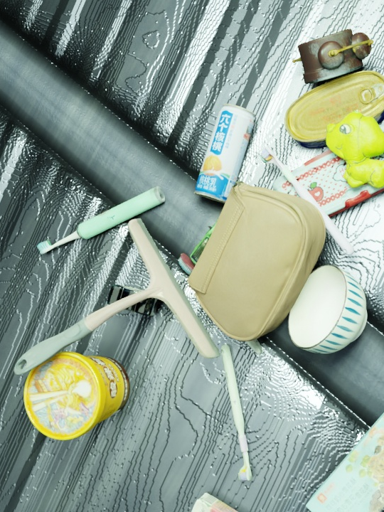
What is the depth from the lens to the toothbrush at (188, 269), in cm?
94.1
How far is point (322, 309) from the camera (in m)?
0.82
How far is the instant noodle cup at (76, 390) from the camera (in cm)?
93.6
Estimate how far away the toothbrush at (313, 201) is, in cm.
87.3
